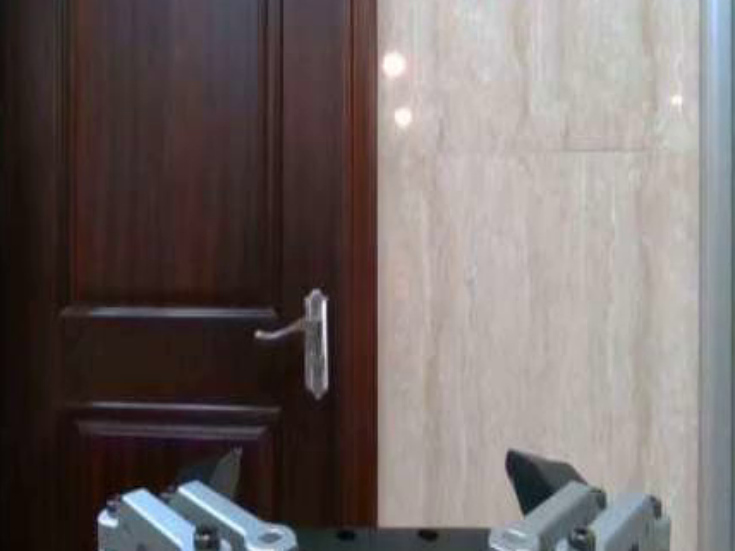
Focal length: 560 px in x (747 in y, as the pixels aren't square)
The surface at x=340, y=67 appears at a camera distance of 92 cm.
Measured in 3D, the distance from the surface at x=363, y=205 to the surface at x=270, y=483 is 43 cm.
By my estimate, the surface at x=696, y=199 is 89 cm from the camera.
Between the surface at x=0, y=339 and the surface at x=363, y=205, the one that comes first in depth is the surface at x=363, y=205.
